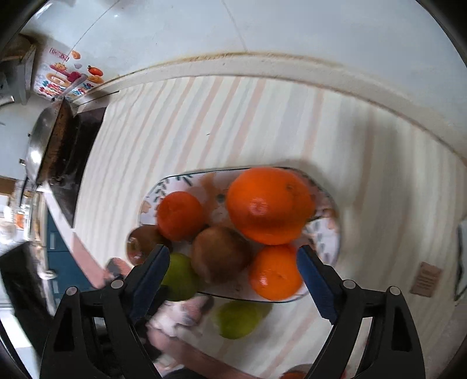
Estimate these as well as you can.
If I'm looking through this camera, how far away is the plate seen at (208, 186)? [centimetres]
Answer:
23.4
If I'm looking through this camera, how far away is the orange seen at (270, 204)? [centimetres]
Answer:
14.2
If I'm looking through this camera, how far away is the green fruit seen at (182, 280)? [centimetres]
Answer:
17.9
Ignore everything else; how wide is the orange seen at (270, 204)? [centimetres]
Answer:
7.4
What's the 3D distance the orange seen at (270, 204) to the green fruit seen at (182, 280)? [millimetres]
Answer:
127
